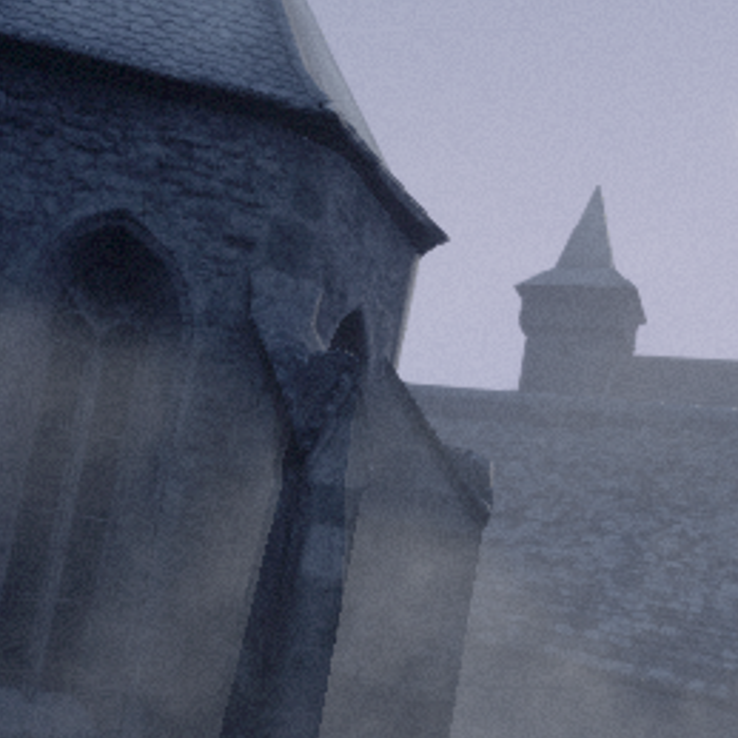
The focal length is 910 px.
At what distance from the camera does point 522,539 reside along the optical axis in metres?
20.6

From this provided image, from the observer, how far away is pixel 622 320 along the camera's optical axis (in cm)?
3650

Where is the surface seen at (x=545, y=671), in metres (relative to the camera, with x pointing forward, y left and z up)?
(17.75, -3.18, -5.72)

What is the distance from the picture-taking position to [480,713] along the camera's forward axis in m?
17.9

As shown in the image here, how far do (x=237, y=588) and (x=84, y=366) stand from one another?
2163mm

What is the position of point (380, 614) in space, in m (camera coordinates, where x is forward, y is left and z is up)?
(8.97, -0.06, -2.41)

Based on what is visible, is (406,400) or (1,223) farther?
(406,400)

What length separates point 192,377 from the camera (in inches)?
262

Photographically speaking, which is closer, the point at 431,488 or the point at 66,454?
the point at 66,454

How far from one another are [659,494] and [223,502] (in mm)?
16787

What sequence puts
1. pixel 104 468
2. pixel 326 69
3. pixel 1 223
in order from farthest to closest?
pixel 326 69 > pixel 104 468 > pixel 1 223

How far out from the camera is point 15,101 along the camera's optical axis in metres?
6.51

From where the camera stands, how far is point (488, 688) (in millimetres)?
18003

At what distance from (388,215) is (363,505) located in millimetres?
2836

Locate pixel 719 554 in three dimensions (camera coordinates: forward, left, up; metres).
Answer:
(19.58, -6.78, -3.75)

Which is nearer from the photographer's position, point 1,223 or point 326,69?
point 1,223

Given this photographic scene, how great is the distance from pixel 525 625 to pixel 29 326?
46.4ft

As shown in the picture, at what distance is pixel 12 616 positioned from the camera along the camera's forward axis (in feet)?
21.2

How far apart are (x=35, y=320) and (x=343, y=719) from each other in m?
4.90

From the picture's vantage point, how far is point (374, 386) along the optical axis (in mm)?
9108

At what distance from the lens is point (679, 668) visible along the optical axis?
17159 mm

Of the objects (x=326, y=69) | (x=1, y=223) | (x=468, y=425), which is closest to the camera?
(x=1, y=223)

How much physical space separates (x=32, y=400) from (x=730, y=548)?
16.6 m
